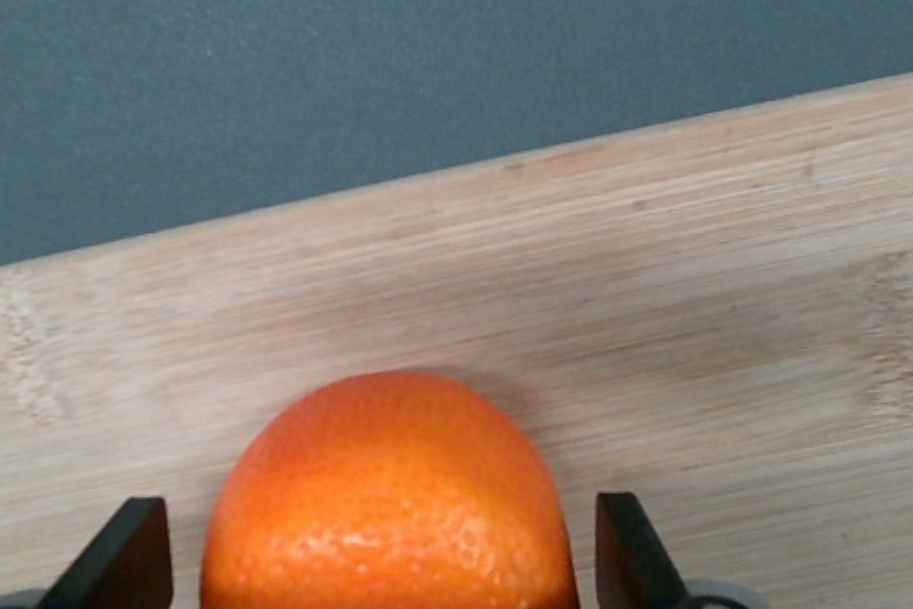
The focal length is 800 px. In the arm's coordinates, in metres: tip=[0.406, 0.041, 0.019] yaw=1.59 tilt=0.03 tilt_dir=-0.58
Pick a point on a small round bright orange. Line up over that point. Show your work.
Small round bright orange: at (387, 554)
Where the gripper would land: (385, 552)
Offset right in the picture ~ 0.004 m
Offset up in the picture ~ 0.021 m
Picture right, in the arm's axes = (cos(yaw), sin(yaw)) = (cos(1.59), sin(1.59)) = (-0.019, 1.000)
Picture up, in the arm's axes = (-sin(yaw), cos(yaw)) = (-1.000, -0.019)
Move = offset right * picture right + offset up * picture up = 0.004 * (-0.019, 1.000) + 0.021 * (-1.000, -0.019) = (-0.021, 0.004) m
Target = tip + move = (0.406, 0.041) + (-0.021, 0.004) = (0.385, 0.045) m
Distance to move = sqrt((-0.021)**2 + 0.004**2) = 0.021 m
Lined up to begin with (within 0.02 m)? 0.021 >= 0.02, so no
